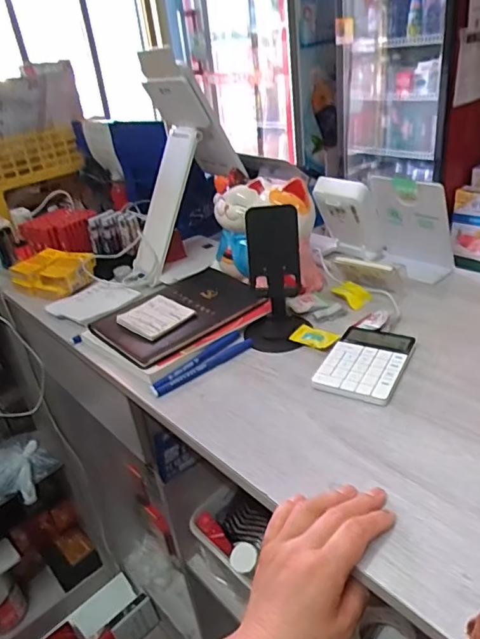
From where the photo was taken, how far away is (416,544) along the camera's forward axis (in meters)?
0.391

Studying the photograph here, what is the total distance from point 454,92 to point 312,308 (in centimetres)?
173.3

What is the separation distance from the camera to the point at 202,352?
63.1 centimetres

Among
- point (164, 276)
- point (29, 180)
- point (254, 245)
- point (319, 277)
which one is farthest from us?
point (29, 180)

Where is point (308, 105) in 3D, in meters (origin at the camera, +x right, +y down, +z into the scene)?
(0.315, -0.980, 2.306)

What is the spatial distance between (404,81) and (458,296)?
5.656 ft

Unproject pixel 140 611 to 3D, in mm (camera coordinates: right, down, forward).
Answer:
(-231, 680, 1173)

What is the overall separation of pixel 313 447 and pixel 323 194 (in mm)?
413

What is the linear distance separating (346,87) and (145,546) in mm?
2016

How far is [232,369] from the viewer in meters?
0.608

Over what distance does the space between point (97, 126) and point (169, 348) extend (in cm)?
54.0

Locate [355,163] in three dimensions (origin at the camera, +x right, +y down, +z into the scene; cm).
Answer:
(55.5, -74.6, 241.5)

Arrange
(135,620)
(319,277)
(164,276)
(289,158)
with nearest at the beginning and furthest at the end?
1. (319,277)
2. (164,276)
3. (135,620)
4. (289,158)

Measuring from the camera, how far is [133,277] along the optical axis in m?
0.834

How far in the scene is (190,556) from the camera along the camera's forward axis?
34.02 inches

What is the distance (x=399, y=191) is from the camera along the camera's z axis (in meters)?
0.696

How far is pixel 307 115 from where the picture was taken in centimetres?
232.6

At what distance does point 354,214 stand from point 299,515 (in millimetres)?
484

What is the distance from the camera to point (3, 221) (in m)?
0.906

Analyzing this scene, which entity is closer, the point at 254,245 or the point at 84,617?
the point at 254,245

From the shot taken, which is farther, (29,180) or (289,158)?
(289,158)

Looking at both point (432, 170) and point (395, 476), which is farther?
point (432, 170)

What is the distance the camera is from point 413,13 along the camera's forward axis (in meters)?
1.953
